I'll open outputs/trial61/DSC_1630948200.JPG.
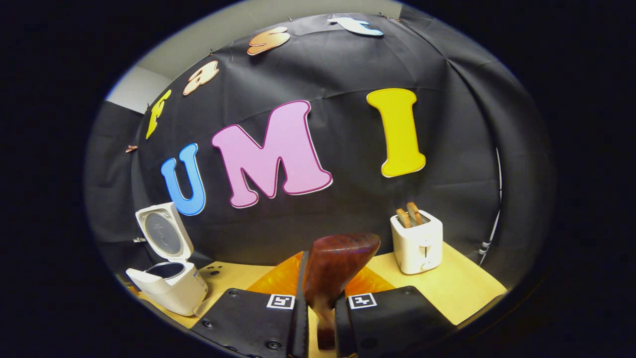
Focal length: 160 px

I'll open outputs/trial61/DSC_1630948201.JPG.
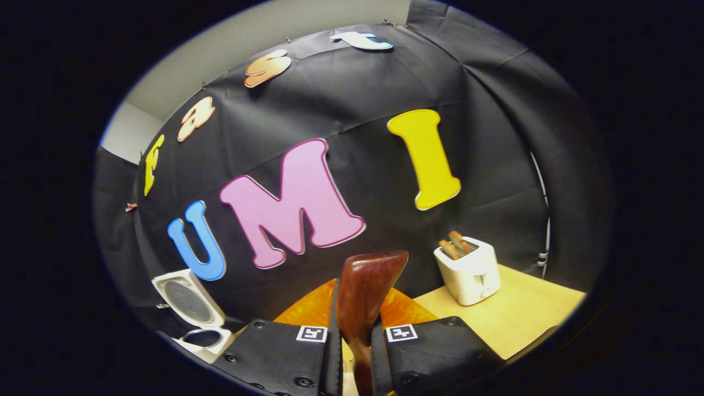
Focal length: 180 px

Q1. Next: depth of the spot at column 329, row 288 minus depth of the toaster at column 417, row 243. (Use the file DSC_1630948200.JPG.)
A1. -0.253 metres

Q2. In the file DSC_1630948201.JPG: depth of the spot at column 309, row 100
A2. 0.432 metres

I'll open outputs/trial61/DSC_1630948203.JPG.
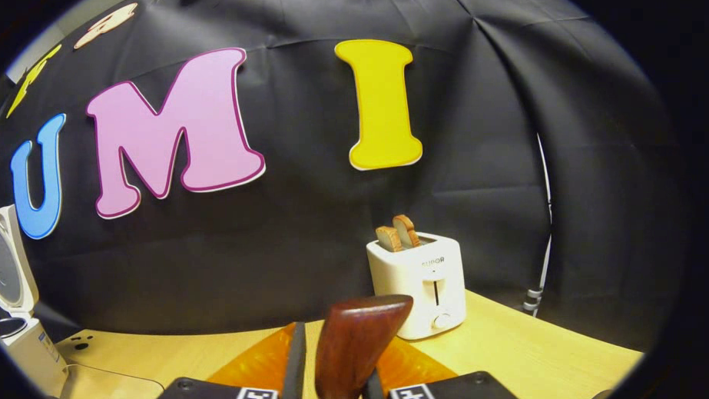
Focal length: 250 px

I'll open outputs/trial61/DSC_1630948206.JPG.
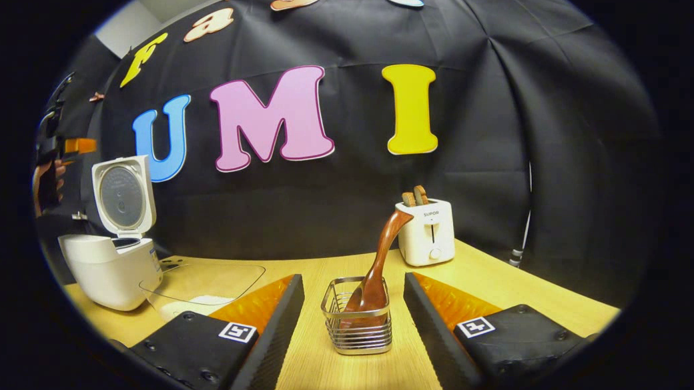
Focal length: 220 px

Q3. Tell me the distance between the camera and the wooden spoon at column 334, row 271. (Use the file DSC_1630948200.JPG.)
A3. 0.062 metres

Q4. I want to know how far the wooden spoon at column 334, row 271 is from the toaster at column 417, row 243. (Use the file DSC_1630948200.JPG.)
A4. 0.376 metres

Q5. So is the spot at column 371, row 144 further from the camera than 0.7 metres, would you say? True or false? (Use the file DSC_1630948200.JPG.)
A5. false

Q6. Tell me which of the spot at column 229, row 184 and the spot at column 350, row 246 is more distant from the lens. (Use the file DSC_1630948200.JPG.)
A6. the spot at column 229, row 184

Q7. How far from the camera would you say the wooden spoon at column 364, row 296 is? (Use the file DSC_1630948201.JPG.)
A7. 0.070 metres

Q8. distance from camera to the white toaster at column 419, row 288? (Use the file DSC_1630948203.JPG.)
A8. 0.320 metres

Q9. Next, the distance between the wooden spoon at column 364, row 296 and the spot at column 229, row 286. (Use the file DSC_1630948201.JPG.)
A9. 0.660 metres

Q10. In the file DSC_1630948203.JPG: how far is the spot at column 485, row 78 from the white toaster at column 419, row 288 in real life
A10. 0.566 metres

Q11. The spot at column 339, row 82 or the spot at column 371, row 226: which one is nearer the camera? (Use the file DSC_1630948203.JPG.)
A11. the spot at column 339, row 82

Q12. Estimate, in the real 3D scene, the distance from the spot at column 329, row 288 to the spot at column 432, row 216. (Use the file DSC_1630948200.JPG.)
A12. 0.466 metres

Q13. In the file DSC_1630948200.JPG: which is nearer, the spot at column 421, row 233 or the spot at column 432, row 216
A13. the spot at column 421, row 233

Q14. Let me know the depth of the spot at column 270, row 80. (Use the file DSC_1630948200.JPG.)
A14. 0.423 metres

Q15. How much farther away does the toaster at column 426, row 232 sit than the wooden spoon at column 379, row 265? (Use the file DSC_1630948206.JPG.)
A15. 0.220 metres

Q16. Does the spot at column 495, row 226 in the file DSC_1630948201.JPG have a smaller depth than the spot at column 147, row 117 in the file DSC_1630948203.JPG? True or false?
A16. false

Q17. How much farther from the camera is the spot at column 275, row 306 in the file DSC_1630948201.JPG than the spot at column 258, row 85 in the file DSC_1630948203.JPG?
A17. 0.106 metres

